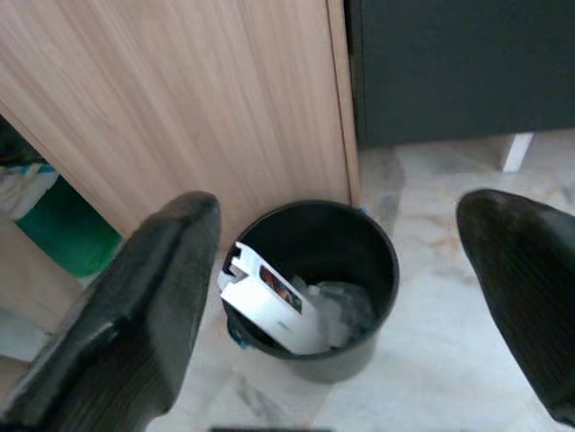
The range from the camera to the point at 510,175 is 96.2cm.
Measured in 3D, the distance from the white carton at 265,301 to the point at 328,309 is 21.4cm.
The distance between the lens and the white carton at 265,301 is 61.7cm.
